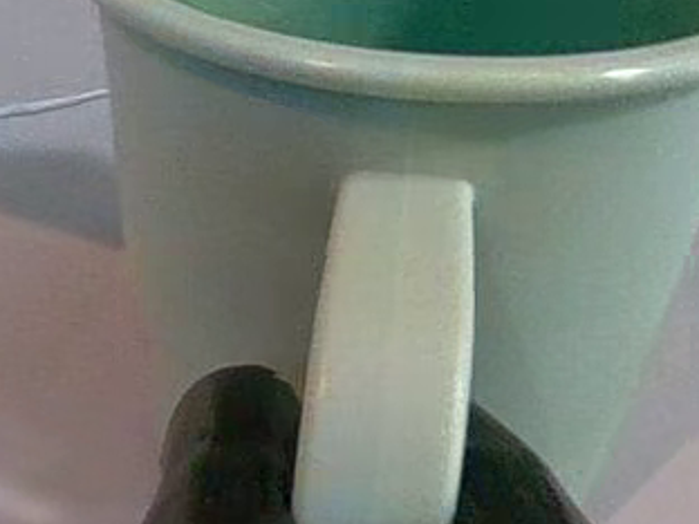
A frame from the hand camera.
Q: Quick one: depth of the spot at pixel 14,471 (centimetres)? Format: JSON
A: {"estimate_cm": 14.7}
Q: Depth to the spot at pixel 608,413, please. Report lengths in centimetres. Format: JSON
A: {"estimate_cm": 13.7}
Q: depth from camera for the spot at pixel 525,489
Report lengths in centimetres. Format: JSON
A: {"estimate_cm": 7.3}
